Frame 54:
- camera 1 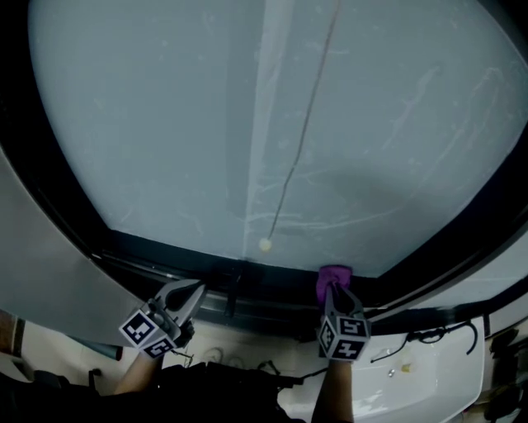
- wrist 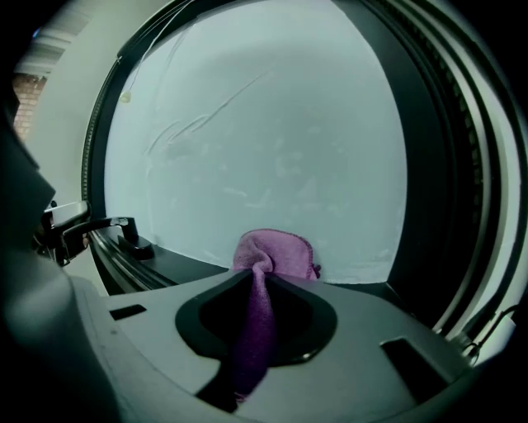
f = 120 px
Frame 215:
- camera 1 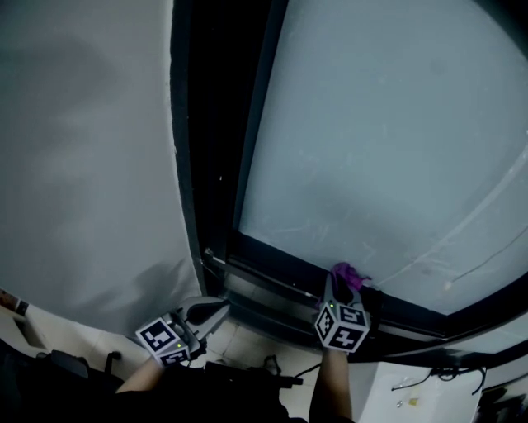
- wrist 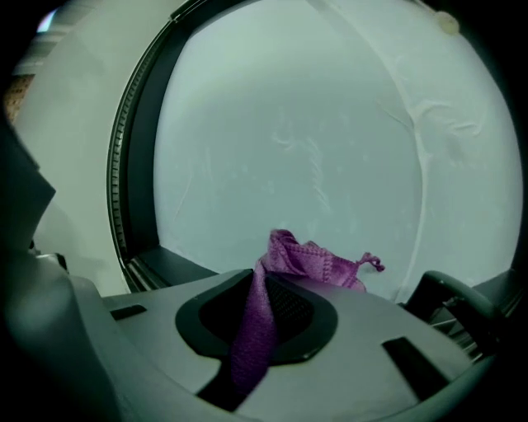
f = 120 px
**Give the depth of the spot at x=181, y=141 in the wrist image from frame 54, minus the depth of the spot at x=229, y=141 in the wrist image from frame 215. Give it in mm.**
25 mm

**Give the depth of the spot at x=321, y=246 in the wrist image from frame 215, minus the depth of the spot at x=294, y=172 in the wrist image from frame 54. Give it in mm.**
-24 mm

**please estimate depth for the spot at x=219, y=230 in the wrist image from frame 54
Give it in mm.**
150 mm

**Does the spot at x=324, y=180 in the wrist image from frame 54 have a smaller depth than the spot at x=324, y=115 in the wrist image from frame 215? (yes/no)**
no

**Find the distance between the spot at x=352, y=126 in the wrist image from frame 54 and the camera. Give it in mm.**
102 mm

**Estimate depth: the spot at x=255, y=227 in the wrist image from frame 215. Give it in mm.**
122 mm

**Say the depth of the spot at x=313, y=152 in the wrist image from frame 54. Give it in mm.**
115 mm

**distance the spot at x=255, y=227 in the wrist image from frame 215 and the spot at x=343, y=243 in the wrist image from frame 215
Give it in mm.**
81 mm

